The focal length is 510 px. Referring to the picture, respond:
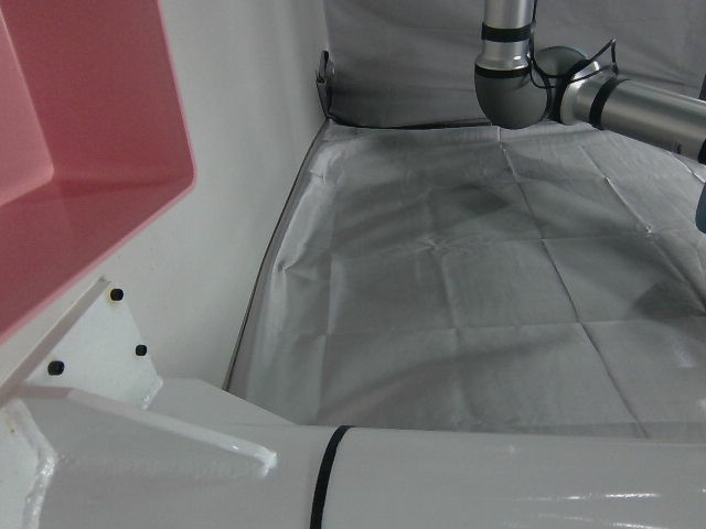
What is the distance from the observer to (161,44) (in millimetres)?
303

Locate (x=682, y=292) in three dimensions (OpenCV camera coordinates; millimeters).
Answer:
(494, 43, 766)

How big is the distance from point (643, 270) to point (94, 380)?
78.9 centimetres

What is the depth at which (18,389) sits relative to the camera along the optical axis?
29.2 cm

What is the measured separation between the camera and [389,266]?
844 millimetres

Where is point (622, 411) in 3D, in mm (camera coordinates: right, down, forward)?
(318, 175, 603)

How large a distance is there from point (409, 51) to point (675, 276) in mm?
837

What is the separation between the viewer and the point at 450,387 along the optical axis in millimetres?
642

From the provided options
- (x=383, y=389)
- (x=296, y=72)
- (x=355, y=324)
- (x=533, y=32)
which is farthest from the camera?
(x=296, y=72)

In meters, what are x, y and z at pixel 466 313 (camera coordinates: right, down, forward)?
(0.163, 0.073, 0.749)

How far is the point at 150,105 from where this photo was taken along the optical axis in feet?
1.048

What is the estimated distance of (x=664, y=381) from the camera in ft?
2.081

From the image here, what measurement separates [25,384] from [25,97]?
0.182 metres

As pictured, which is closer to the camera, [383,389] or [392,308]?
[383,389]

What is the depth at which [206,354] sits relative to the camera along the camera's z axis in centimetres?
60.8

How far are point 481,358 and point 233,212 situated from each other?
0.389 metres

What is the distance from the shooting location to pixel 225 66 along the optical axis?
0.677 m

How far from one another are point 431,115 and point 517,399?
3.010 feet

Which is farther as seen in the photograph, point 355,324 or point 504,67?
point 504,67

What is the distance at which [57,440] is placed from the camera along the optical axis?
301 mm

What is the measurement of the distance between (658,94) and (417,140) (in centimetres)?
53.9

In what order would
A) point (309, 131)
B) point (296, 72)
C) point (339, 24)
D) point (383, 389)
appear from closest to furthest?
point (383, 389)
point (296, 72)
point (309, 131)
point (339, 24)

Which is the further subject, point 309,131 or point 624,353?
point 309,131
